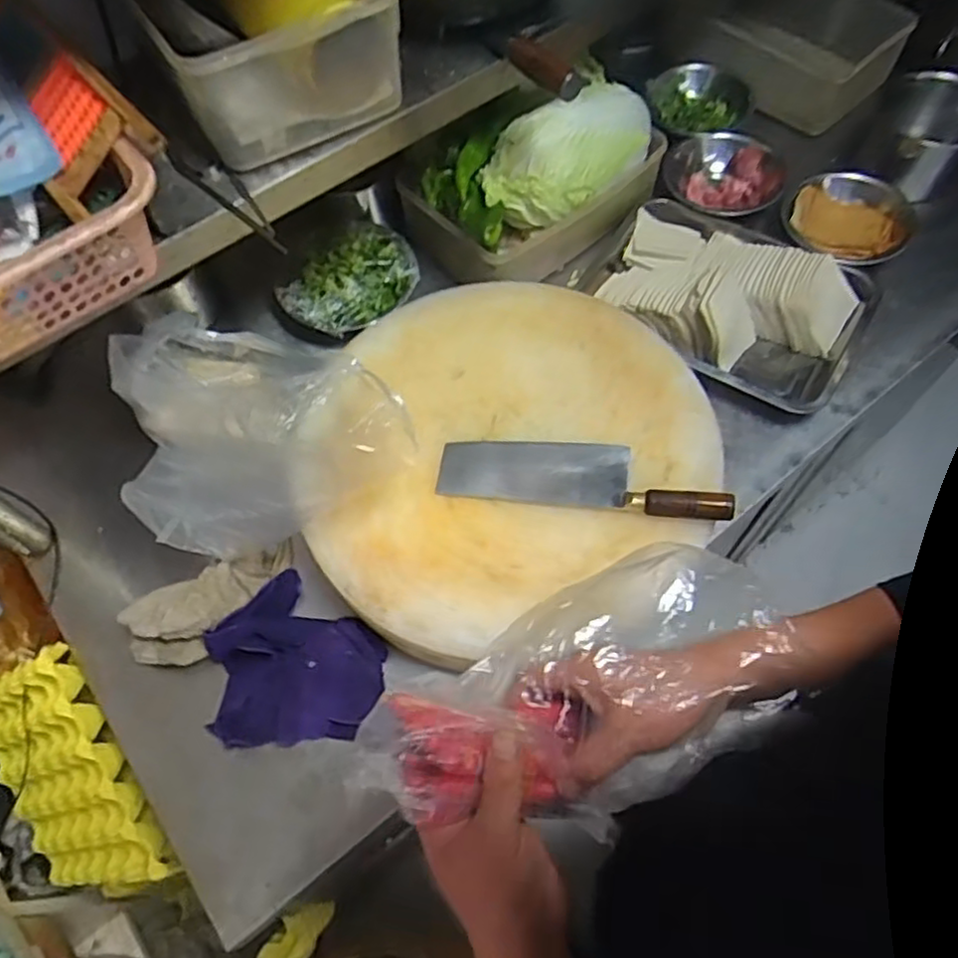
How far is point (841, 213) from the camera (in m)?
0.998
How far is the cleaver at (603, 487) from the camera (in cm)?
74.8
